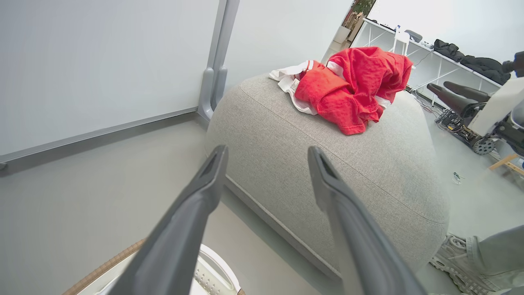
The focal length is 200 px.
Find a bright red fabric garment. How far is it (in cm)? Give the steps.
Location: (377, 70)
Opposite edges: (325, 118), (378, 47)
Apparent size = √((378 − 325)² + (118 − 47)²) = 89 px
True size ≈ 18.1 cm
Distance from the camera = focal length × true size ÷ apparent size = 200 × 18.1 ÷ 89 = 40.7 cm
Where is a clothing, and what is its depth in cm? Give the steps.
Location: (448, 49)
Opposite edges: (434, 42), (464, 57)
Apparent size = √((464 − 434)² + (57 − 42)²) = 34 px
True size ≈ 47.9 cm
Distance from the camera = focal length × true size ÷ apparent size = 200 × 47.9 ÷ 34 = 281.8 cm
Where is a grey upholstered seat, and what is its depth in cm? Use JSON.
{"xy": [382, 158], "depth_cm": 39.0}
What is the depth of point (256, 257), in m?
0.508
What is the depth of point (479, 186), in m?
1.487
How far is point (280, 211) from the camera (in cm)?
45.7
